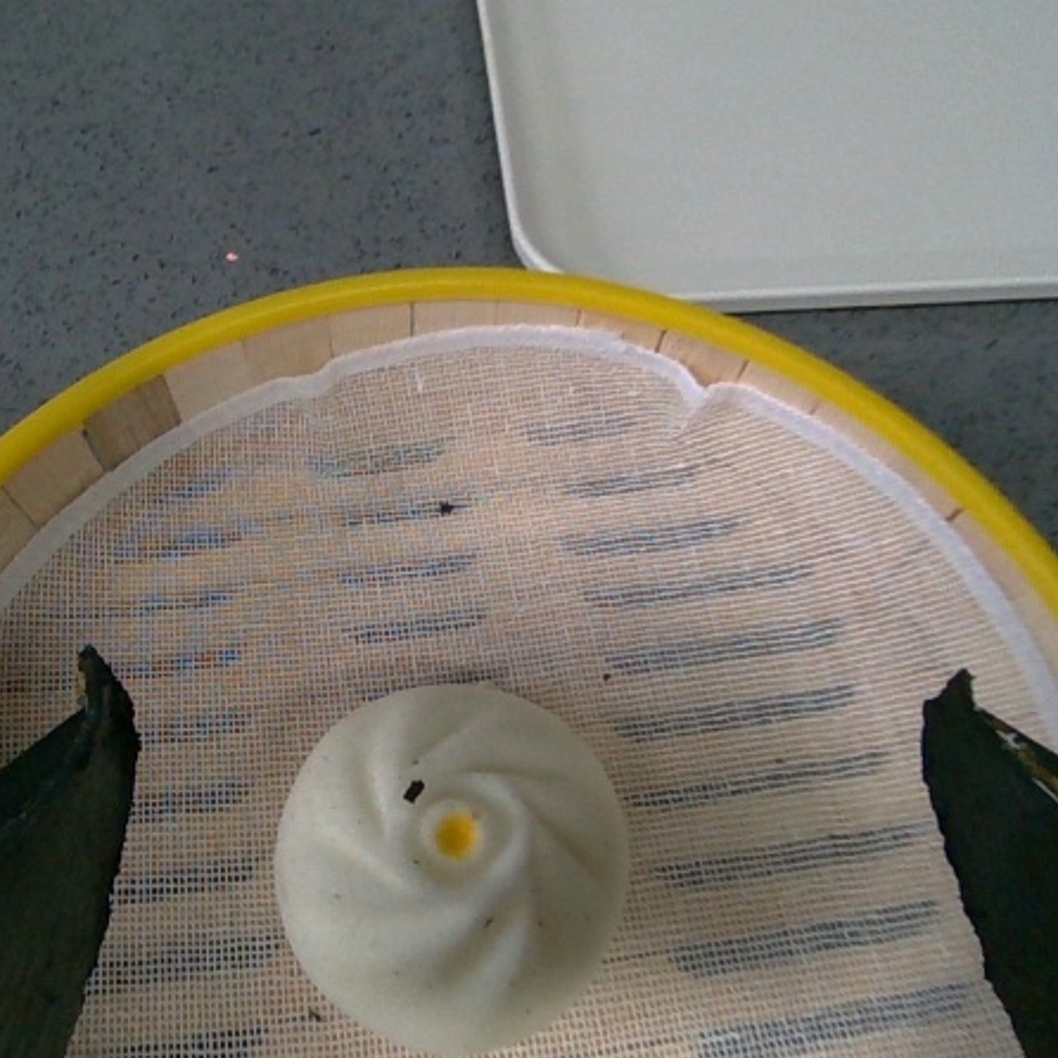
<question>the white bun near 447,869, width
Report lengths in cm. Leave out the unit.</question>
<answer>5.4</answer>
